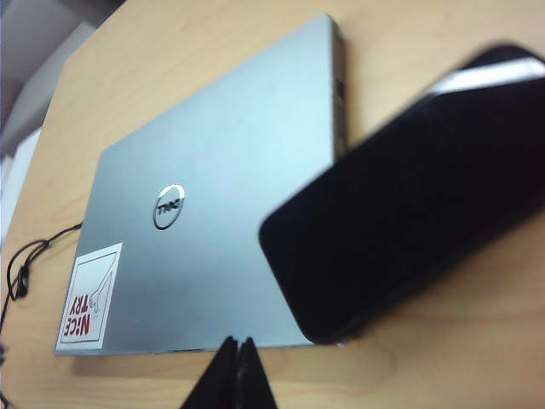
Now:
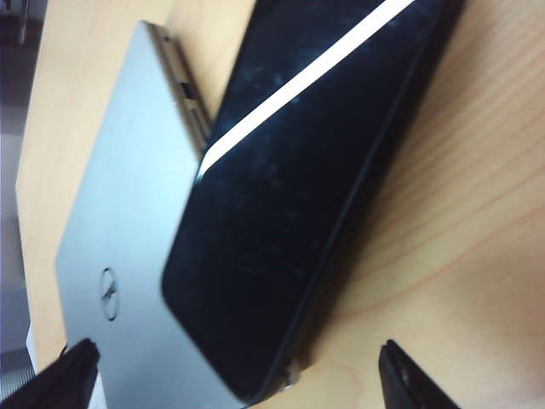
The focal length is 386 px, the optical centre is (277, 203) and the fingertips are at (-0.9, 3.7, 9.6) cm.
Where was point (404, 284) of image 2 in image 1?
[474, 314]
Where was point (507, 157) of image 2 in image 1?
out of view
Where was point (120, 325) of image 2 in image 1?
[171, 236]
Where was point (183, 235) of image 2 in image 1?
[301, 199]
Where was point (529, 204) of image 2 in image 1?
out of view
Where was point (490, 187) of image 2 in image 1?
out of view
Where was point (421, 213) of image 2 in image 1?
[513, 271]
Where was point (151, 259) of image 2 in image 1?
[238, 200]
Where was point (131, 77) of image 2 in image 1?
[291, 50]
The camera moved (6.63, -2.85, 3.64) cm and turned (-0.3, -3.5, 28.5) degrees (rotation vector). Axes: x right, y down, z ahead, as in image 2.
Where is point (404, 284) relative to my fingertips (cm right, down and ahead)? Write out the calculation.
In image 1: (474, 314)
Lens distortion: small
Without the rotation = (474, 314) rotated by (0.3, 3.5, -28.5) degrees = (534, 199)
Shift in x = 534 − 404 = 130 px
Pixels from centre = 534 − 277 = 257 px
Depth = (focal length × move right − pixels from centre × move ahead) / shift = (386 × 6.63 − 257 × 3.64) / 130 = (2559.18 − 935.48) / 130 = 1623.7 / 130 = 12.5 cm
Right of the camera = (x − centre x) × depth / focal length = (404 − 277) × 12.5 / 386 = 4.1 cm
Down from the camera = (y − centre y) × depth / focal length = (284 − 203) × 12.5 / 386 = 2.6 cm
Offset = (right, down, depth) − fingertips = (4.1, 2.6, 12.5) − (-0.9, 3.7, 9.6) = (5.0, -1.1, 2.9) cm
If I closed now, would that point be between the fingertips? no
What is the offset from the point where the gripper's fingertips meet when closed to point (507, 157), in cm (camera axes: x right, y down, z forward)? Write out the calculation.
In image 1: out of view, so can't triangulate
Depth ≈ 10.5 cm
Right of the camera = (x − centre x) × depth / focal length = (507 − 277) × 10.5 / 386 = 6.3 cm
Down from the camera = (y − centre y) × depth / focal length = (157 − 203) × 10.5 / 386 = -1.3 cm
Offset = (right, down, depth) − fingertips = (6.3, -1.3, 10.5) − (-0.9, 3.7, 9.6) = (7.2, -5.0, 0.9) cm
If I closed now, would that point be between the fingertips? no
